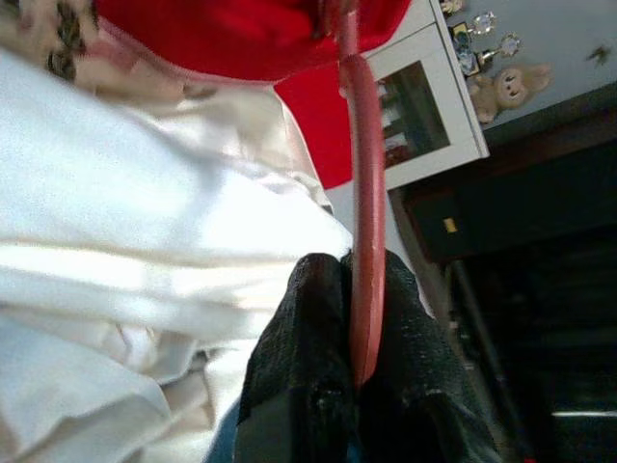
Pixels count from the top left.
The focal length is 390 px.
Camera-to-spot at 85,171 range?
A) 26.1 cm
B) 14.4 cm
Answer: B
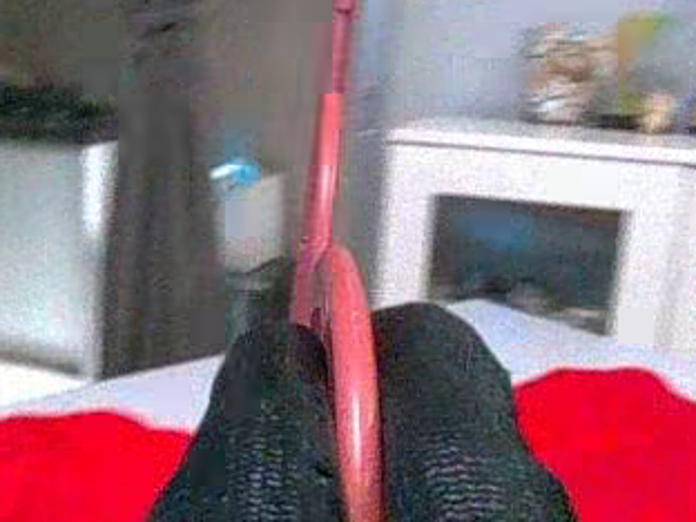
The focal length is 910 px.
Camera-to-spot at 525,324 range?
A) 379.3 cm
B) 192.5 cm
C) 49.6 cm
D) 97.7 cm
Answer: D
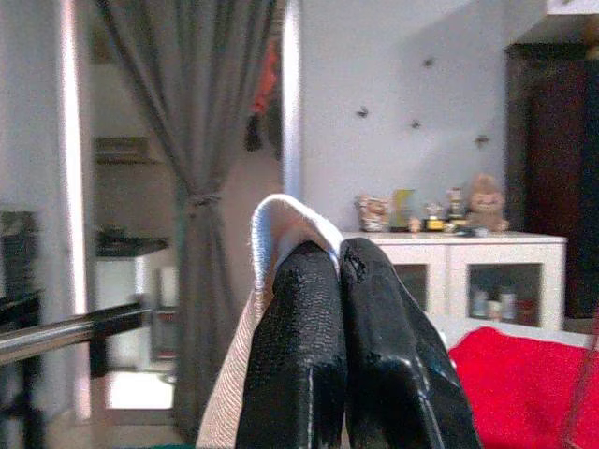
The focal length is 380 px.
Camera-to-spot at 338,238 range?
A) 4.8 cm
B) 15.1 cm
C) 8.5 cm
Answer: C
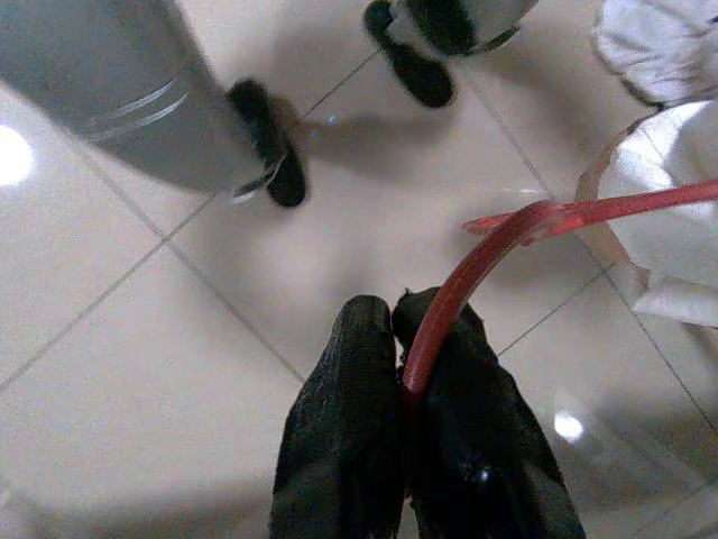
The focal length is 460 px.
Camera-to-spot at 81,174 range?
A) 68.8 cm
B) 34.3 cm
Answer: A
